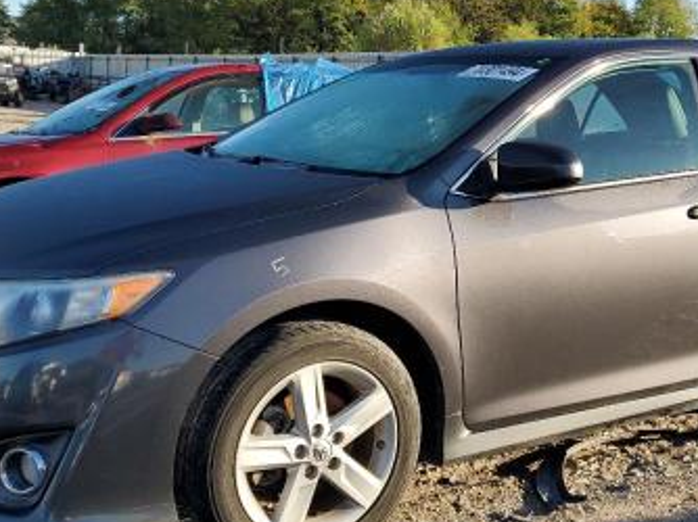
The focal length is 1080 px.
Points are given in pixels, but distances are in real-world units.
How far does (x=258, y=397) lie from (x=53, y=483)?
0.60m

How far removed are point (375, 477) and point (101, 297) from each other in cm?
101

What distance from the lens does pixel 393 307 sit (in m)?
3.36

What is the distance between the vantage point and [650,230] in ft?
12.5

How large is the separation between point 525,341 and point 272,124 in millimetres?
1586

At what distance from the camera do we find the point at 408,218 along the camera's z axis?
3429 mm

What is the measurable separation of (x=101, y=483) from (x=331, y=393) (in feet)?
2.40

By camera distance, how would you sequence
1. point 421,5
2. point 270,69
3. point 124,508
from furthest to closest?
1. point 421,5
2. point 270,69
3. point 124,508

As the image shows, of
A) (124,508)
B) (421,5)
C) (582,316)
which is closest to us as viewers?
(124,508)

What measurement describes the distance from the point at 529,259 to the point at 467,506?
933mm

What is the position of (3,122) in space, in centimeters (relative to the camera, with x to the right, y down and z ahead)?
(-985, -397, 3227)

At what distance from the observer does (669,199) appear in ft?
12.8

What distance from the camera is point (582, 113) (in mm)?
3904

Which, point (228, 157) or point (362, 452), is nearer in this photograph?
point (362, 452)

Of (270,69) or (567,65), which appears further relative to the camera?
(270,69)

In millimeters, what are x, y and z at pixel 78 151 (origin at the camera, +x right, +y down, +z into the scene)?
(-1685, -685, 7009)

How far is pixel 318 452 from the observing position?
10.8 feet

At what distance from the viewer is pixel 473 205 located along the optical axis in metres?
3.53

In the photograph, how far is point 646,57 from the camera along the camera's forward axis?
4.12 meters

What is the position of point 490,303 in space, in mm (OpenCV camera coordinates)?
(458, 139, 3495)

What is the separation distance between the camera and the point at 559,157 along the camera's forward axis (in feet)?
11.4

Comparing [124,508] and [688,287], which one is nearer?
[124,508]

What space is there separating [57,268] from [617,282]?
184 centimetres
